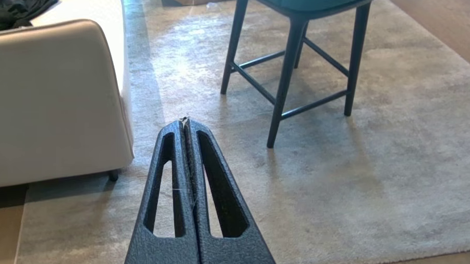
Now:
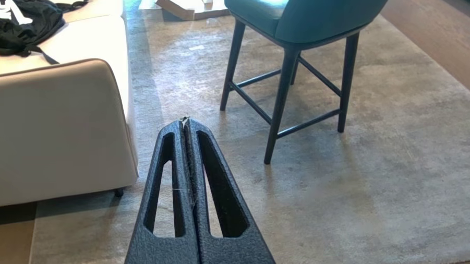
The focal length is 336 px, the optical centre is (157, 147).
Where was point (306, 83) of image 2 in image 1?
[310, 66]
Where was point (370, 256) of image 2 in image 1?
[380, 242]
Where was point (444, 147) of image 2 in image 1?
[457, 131]
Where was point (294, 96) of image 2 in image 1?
[298, 79]
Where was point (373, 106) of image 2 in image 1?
[382, 89]
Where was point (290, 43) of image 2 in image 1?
[297, 11]
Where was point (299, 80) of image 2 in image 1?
[303, 64]
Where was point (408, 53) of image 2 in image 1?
[417, 37]
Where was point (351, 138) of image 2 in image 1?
[358, 121]
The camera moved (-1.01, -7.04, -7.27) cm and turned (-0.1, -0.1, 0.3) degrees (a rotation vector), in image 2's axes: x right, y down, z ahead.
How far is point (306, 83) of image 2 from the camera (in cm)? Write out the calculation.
Same point in image 1: (310, 66)
Lens distortion: small
Corrected for the turn = (310, 66) rotated by (0.1, 0.1, -0.3) degrees = (310, 65)
Disparity in y = 65 - 83 = -18 px
Pixels from centre = 65 - 147 = -82 px
Depth = (focal length · move down - pixels from centre · move ahead) / disparity = (336 · (-7.04) - (-82) · (-7.27)) / (-18) = (-2365.44 - 596.14) / (-18) = -2961.58 / (-18) = 164.5 cm
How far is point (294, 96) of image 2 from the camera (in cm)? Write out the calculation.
Same point in image 1: (298, 79)
Lens distortion: small
Corrected for the turn = (298, 79) rotated by (0.1, 0.1, -0.3) degrees = (298, 78)
Disparity in y = 78 - 96 = -18 px
Pixels from centre = 78 - 147 = -69 px
Depth = (focal length · move down - pixels from centre · move ahead) / disparity = (336 · (-7.04) - (-69) · (-7.27)) / (-18) = (-2365.44 - 501.63) / (-18) = -2867.07 / (-18) = 159.3 cm
